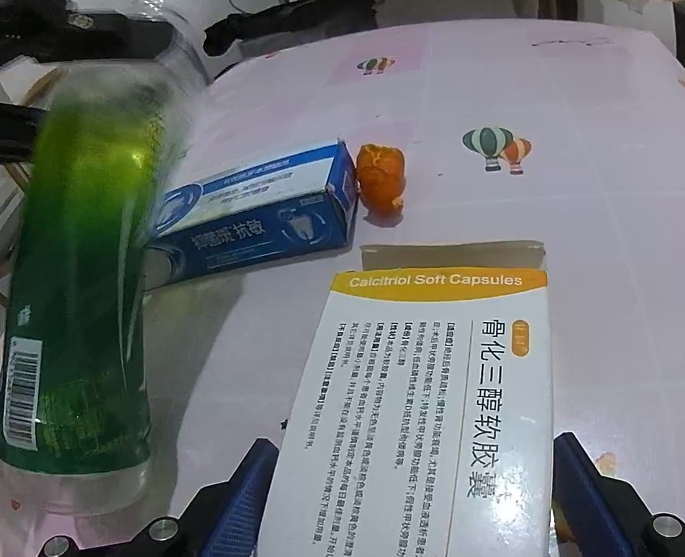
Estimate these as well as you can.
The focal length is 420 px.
In camera coordinates, point (603, 418) has a depth of 10 cm.
Point (366, 216) appears at a camera distance of 20 cm.
Measured point to point, point (603, 418) and point (262, 483) are 10 cm apart.
The image puts point (595, 462) at a depth of 9 cm.
Point (262, 483) has a depth from the camera of 9 cm.
Point (301, 362) sits 16 cm from the camera.
The distance of point (595, 462) from point (652, 166) is about 16 cm.
The estimated depth of point (278, 332) from the camera is 17 cm.
